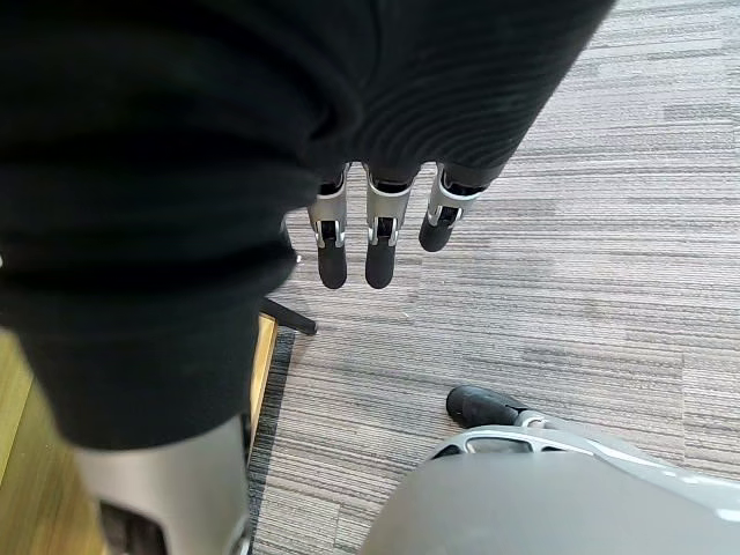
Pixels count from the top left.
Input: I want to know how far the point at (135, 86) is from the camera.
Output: Around 0.036 meters.
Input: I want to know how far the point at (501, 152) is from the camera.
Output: Around 0.085 meters.
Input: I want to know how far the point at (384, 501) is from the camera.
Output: Around 0.529 meters.
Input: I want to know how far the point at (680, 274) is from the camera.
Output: Around 0.486 meters.
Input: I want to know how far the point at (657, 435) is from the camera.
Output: Around 0.447 meters.
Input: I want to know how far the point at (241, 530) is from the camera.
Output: Around 0.071 meters.
